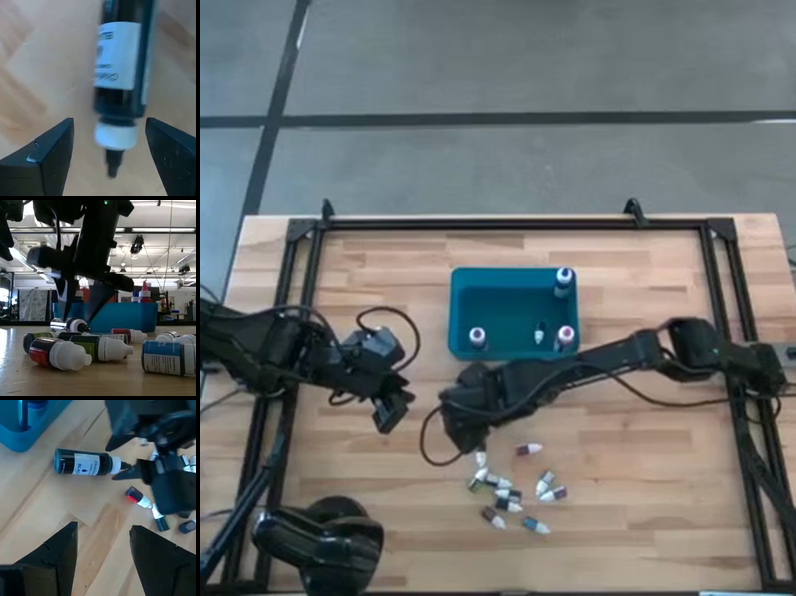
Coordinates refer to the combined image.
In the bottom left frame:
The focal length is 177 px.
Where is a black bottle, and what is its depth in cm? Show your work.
Location: (83, 464)
Edges: (92, 475), (93, 452)
Span in pixels = √((93 − 92)² + (475 − 452)²) = 23 px
Real span ≈ 3.2 cm
Depth = focal length × real span / span in pixels = 177 × 3.2 / 23 = 24.6 cm
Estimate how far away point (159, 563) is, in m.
0.071
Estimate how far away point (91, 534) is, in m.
0.257
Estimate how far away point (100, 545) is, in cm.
25.9
